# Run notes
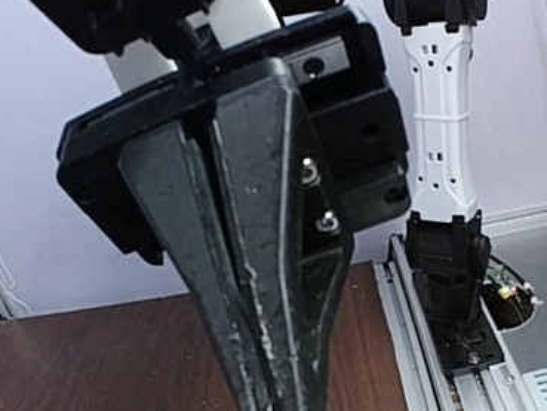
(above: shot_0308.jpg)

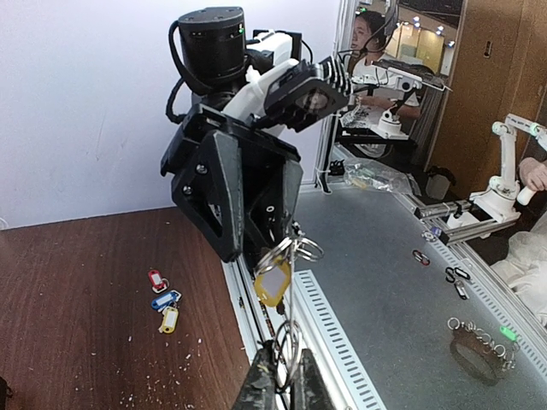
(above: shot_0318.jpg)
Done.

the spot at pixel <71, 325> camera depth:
380 mm
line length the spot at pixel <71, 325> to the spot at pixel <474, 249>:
932 mm
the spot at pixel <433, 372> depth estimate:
376 mm
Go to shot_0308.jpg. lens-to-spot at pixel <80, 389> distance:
598 mm
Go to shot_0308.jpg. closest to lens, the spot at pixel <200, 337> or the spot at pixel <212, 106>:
the spot at pixel <212, 106>
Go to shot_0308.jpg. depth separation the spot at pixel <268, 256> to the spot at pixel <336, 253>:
39 mm
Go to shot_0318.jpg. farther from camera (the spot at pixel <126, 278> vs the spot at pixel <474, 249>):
the spot at pixel <474, 249>
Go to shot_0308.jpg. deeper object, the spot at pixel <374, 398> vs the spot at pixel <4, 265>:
the spot at pixel <4, 265>
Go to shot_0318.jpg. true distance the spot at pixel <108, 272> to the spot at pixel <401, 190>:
815 mm
